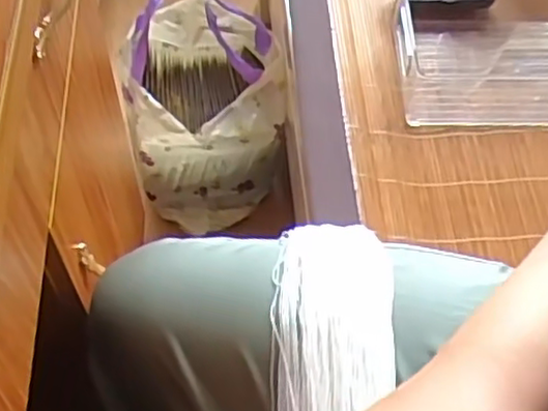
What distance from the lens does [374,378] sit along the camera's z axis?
15.64 inches

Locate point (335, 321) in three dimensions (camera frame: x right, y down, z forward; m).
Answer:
(0.035, 0.067, 0.416)

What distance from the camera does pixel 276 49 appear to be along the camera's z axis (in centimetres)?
103.9

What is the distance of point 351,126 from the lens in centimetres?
68.8

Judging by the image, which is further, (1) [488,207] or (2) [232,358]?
(1) [488,207]

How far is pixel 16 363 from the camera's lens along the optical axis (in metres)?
0.364

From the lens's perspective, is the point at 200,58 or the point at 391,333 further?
the point at 200,58

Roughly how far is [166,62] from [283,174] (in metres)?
0.254

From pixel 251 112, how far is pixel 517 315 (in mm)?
748

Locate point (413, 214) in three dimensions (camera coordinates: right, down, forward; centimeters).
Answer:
(12.7, 0.8, 65.2)

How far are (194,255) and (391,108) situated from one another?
30.7 cm

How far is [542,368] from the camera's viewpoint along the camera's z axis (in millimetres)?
267

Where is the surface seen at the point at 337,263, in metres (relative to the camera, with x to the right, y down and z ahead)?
(0.041, 0.037, 0.462)

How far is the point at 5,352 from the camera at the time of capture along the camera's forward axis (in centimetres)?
35.1

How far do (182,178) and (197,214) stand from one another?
8.6cm

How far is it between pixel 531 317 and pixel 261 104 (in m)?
0.746

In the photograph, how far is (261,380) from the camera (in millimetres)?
438

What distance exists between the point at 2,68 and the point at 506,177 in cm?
52.6

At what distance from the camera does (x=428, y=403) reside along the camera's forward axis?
25.6cm

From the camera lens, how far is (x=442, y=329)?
41.9 cm

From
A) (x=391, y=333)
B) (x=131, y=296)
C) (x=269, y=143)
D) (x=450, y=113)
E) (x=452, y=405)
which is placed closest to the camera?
(x=452, y=405)

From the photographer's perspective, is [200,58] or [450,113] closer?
[450,113]

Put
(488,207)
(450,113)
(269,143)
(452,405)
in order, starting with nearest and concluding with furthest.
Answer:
(452,405), (488,207), (450,113), (269,143)
